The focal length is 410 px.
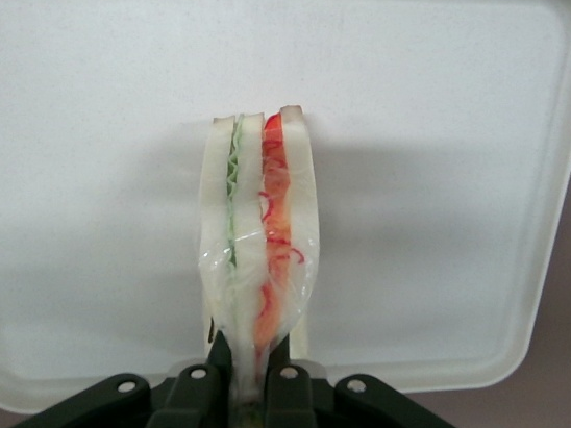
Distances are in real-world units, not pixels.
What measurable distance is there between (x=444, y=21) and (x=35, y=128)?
9.27 inches

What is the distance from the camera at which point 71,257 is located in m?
0.248

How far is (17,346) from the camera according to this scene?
0.867 ft

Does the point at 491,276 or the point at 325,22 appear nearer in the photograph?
the point at 325,22

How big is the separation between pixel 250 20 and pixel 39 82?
0.389ft

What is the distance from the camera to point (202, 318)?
0.270 m

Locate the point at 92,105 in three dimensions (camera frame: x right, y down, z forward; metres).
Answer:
(-0.107, -0.060, 0.222)

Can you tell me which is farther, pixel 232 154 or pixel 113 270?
pixel 113 270

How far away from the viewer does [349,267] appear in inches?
10.53

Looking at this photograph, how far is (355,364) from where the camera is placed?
11.53 inches

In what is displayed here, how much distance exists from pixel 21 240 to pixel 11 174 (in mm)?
40

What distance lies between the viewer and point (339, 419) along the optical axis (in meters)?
0.106

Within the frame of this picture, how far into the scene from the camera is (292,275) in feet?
0.474

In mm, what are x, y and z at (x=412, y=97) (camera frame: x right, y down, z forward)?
(74, -68, 236)

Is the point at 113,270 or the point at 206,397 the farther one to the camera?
the point at 113,270

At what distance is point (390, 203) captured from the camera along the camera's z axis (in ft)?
0.839

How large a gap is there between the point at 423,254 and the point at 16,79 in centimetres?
26.2
